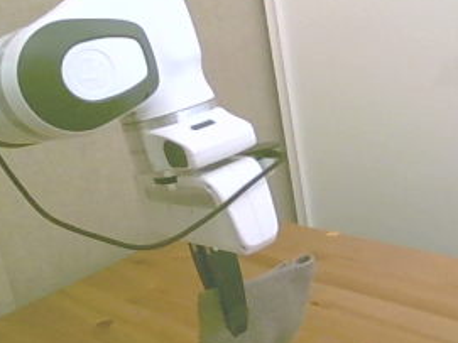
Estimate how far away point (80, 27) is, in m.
0.493
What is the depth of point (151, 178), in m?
0.640
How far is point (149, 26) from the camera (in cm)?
54.6
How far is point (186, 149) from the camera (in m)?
0.529
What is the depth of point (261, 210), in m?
0.543
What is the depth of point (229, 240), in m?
0.554
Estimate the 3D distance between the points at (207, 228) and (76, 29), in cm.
19.9
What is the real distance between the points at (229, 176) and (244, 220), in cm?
3.7
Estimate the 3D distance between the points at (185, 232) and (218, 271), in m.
0.049
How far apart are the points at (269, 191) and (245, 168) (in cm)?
2.8
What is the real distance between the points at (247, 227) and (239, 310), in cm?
13.5
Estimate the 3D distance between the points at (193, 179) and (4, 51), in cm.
17.1
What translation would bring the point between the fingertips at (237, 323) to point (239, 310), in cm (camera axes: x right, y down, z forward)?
0.3, -1.6, -1.0
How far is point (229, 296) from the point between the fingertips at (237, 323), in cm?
3.7
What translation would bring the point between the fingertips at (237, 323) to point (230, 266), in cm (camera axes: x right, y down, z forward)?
-0.3, -6.0, -2.5
